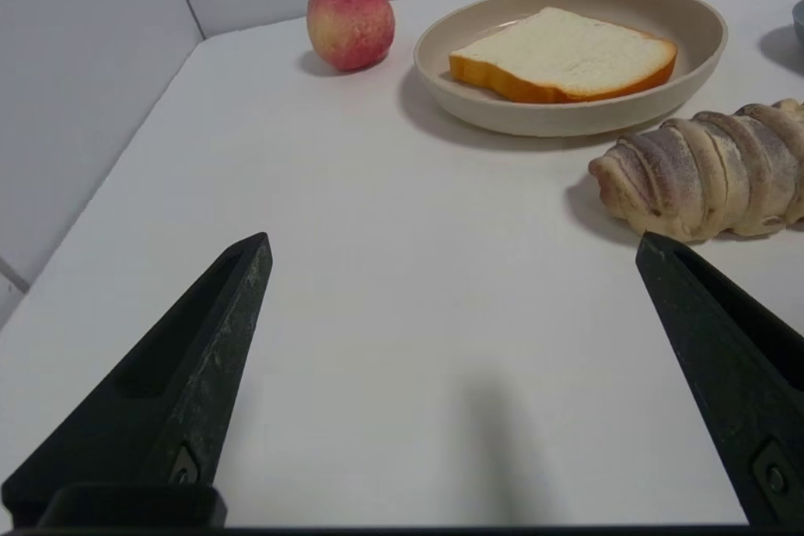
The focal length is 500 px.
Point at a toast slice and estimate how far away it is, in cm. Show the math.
Pixel: (563, 58)
Edge pixels: (449, 55), (676, 55)
Size in the image = 676 - 449 = 227 px
Real size ≈ 15.3 cm
Distance = focal length · real size / size in the image = 500 · 15.3 / 227 = 33.7 cm
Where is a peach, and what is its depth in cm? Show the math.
Pixel: (348, 15)
Edge pixels: (307, 23), (394, 23)
Size in the image = 394 - 307 = 87 px
Real size ≈ 7.3 cm
Distance = focal length · real size / size in the image = 500 · 7.3 / 87 = 42.0 cm
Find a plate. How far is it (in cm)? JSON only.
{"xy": [659, 12], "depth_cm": 38.3}
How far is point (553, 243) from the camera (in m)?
0.253
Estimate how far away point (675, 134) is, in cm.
23.5
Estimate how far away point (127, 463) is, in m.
0.063
